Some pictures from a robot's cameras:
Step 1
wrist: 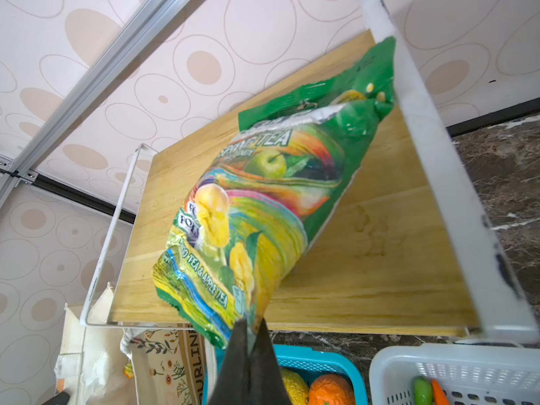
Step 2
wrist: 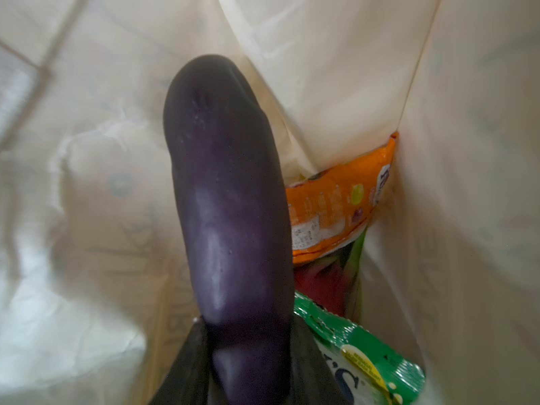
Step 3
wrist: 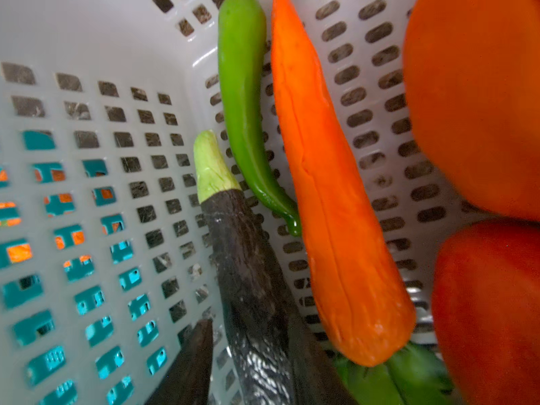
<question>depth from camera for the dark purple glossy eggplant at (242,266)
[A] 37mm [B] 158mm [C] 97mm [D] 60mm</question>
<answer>C</answer>
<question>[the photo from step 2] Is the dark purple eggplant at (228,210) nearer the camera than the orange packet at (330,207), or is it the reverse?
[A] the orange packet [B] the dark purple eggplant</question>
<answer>B</answer>
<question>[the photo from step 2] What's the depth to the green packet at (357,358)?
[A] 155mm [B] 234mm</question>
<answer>A</answer>
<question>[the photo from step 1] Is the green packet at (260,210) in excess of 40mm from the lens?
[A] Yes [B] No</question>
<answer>A</answer>
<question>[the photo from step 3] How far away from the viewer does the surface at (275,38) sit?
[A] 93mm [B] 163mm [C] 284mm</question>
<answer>A</answer>
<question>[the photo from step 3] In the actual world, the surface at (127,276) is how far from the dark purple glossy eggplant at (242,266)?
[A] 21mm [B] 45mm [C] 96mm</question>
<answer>B</answer>
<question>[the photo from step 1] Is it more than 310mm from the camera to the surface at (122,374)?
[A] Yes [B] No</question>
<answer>A</answer>
